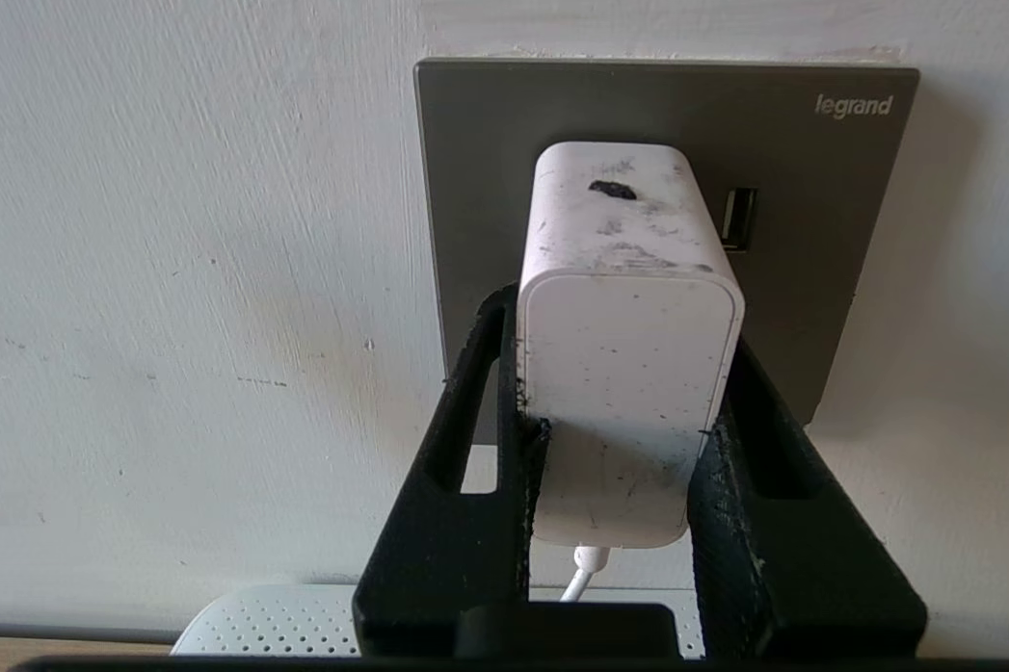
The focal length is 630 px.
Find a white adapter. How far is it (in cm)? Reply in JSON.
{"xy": [632, 302], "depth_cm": 8.5}
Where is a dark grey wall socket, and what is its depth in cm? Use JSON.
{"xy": [786, 131], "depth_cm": 12.0}
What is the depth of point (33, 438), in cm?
19.3
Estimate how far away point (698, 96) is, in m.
0.118
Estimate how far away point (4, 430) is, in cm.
19.2
